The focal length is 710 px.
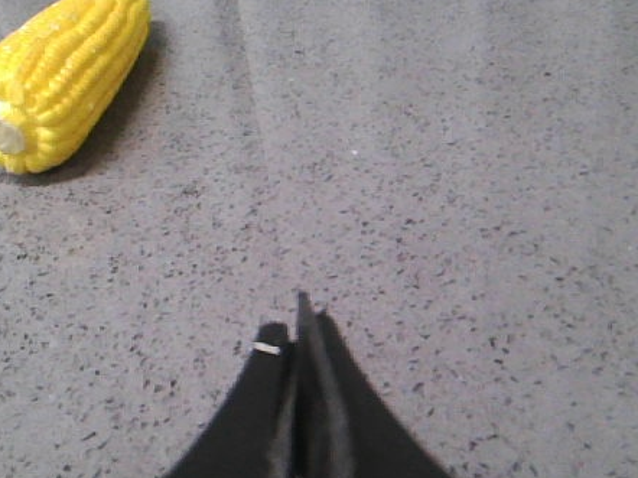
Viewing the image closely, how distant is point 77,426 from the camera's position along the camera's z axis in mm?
188

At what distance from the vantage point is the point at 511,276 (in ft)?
0.713

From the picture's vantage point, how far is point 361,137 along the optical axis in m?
0.292

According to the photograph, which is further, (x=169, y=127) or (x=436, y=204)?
(x=169, y=127)

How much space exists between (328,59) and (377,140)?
0.294ft

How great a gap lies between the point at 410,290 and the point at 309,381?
12.7 cm

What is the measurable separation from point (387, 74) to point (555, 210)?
128mm

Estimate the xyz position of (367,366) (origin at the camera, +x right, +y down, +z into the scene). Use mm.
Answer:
(13, 34, 195)

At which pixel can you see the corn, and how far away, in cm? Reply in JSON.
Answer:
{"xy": [54, 75], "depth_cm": 27.8}

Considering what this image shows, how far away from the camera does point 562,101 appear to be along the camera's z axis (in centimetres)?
29.9

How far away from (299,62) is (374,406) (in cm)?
29.5

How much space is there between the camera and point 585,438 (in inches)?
6.77

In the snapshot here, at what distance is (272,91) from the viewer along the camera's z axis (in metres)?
0.337

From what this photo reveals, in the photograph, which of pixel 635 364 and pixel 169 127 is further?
pixel 169 127

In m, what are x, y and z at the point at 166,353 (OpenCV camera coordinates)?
(-0.044, 0.033, 0.206)

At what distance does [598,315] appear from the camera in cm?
20.2

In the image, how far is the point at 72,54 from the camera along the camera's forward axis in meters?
0.293

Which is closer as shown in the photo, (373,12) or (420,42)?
(420,42)
